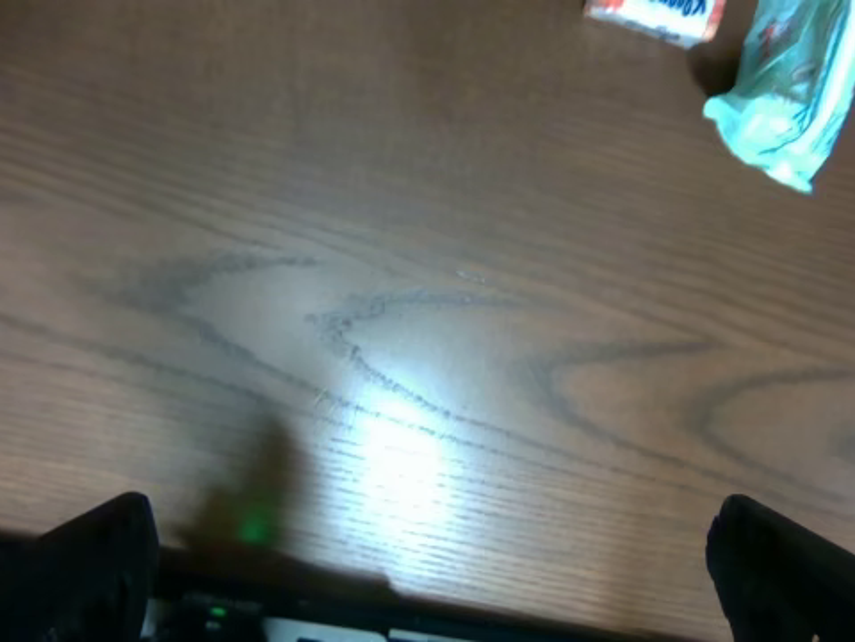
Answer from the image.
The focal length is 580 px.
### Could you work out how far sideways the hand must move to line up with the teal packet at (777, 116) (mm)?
145 millimetres right

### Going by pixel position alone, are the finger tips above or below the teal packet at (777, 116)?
below

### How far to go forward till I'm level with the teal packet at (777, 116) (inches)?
7.2 inches

